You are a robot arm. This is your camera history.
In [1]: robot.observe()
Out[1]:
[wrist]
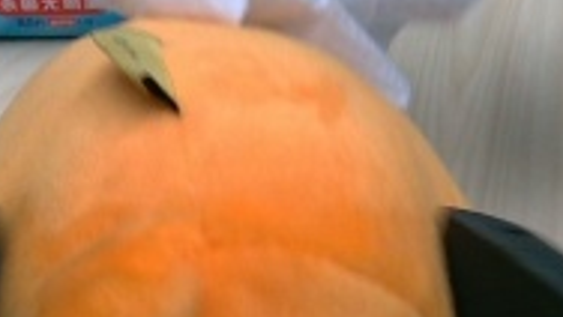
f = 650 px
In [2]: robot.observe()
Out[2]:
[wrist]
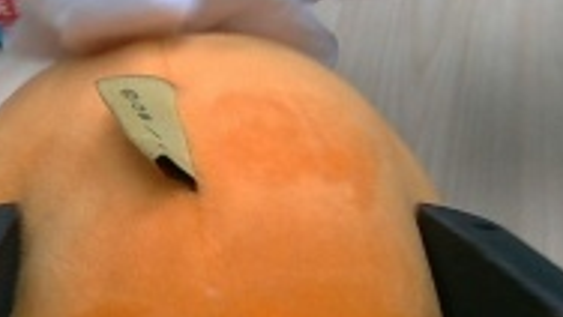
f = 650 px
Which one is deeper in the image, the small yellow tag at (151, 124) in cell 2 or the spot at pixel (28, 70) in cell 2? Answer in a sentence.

The spot at pixel (28, 70) in cell 2, it's more distant.

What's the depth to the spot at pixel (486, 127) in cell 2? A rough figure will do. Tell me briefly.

Looks like 26 cm.

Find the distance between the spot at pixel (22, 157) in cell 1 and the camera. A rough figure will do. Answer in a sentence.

That's 9 cm.

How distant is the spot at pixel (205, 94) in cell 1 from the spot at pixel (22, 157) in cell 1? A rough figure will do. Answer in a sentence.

That's roughly 3 cm.

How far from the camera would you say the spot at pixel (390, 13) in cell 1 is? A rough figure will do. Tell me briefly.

16 cm from the camera.

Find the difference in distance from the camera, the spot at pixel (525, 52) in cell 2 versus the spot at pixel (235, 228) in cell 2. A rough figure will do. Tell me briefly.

By about 22 cm.

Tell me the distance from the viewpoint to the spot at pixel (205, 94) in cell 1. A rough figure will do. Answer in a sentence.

Its depth is about 9 cm.

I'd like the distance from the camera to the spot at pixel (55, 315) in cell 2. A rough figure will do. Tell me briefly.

Looks like 7 cm.

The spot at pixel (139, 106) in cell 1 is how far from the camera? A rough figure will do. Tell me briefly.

Maybe 9 cm.

